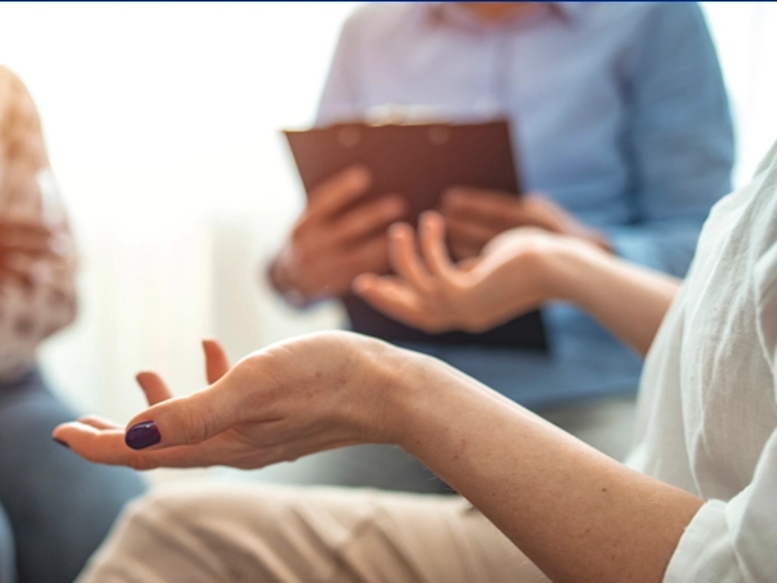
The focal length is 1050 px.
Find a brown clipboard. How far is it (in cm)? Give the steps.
Location: (421, 189)
Opposite edges: (363, 123), (511, 346)
Span in pixels = sqrt((511 - 363)^2 + (346 - 123)^2) = 268 px
Actual span ≈ 29.0 cm
Depth = focal length * actual span / span in pixels = 1050 * 29.0 / 268 = 113.6 cm
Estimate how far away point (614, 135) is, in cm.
123.4
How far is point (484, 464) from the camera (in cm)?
63.3
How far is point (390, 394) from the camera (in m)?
0.669
